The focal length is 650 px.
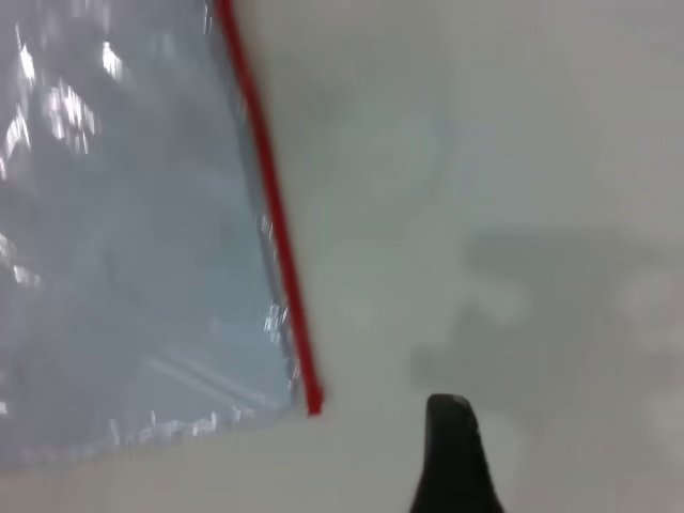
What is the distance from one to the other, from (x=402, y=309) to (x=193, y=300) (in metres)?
0.14

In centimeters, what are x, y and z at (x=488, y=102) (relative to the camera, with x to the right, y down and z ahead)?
(9.4, -9.8, 40.0)

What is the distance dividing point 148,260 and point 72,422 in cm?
12.0

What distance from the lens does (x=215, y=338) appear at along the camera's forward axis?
1.391ft

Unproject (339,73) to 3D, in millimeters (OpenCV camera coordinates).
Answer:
(2, -119, 409)

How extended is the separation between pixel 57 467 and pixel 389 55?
0.34m

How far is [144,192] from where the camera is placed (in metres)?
0.42

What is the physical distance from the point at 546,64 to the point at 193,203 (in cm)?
23.5

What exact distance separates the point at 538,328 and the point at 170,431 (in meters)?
0.24

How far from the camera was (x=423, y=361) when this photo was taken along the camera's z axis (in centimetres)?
41.2

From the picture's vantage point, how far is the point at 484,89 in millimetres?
400

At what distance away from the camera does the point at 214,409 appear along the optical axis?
42.5cm

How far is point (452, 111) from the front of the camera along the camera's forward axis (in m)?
0.40

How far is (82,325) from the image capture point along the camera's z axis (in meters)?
0.43

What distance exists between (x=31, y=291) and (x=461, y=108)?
30.3 centimetres

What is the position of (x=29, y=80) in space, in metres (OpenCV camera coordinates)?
(-0.201, -0.119, 0.430)

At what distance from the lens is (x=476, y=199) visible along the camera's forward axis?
1.326ft

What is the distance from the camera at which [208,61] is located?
416 millimetres
